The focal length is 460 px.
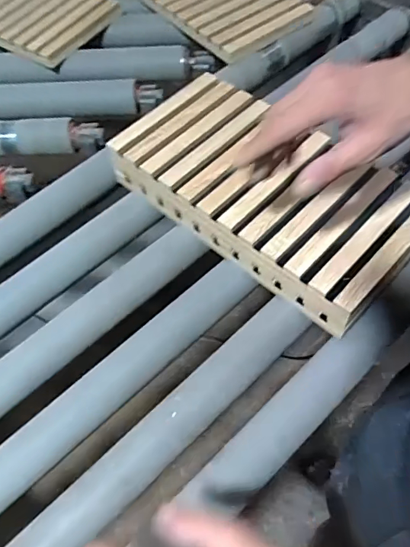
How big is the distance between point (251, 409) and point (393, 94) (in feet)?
1.024

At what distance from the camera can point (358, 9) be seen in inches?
34.03

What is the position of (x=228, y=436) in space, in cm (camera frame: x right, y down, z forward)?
(2.4, 16.9, 44.8)

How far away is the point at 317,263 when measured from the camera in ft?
1.536

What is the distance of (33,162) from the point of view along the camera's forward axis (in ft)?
2.411

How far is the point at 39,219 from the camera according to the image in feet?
2.100

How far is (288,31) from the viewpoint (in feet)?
2.564

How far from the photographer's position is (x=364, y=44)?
0.783 meters

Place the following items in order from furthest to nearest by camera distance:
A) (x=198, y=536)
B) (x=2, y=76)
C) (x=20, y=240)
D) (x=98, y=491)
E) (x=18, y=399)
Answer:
(x=2, y=76)
(x=20, y=240)
(x=18, y=399)
(x=98, y=491)
(x=198, y=536)

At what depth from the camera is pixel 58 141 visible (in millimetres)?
723

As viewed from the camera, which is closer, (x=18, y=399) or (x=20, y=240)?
(x=18, y=399)

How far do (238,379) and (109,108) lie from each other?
20.36 inches

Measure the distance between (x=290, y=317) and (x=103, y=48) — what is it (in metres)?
0.584

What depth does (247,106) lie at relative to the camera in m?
0.609

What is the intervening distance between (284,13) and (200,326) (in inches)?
21.88

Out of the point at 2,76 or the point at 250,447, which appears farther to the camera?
the point at 2,76

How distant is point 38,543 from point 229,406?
0.220 m

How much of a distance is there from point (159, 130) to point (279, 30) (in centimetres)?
32.8

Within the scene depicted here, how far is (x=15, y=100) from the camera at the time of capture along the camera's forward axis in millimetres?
768

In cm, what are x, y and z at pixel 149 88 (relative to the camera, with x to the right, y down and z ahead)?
(-9.0, -29.0, 76.7)

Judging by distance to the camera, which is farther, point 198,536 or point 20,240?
point 20,240

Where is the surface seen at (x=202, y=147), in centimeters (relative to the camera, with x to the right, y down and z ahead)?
(-0.2, -14.8, 57.4)

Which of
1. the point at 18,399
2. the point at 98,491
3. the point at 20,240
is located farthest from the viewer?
the point at 20,240
